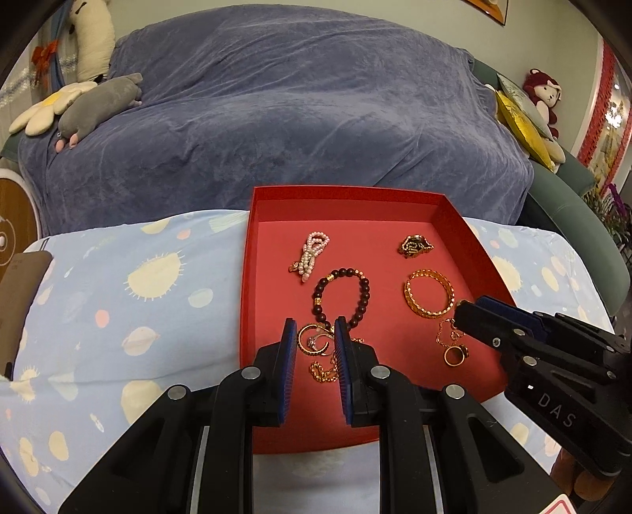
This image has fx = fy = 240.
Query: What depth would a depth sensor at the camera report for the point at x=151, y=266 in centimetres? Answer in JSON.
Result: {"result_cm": 21.8}
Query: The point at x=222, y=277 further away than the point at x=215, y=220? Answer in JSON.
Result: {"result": false}
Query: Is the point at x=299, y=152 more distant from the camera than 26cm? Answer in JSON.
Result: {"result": true}
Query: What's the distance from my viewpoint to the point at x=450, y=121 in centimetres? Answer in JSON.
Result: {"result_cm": 76.6}
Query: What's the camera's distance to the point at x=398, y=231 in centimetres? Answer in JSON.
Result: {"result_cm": 29.3}
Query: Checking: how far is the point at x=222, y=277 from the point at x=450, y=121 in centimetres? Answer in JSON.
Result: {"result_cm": 103.1}
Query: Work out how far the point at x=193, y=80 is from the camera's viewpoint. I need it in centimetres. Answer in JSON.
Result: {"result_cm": 70.8}
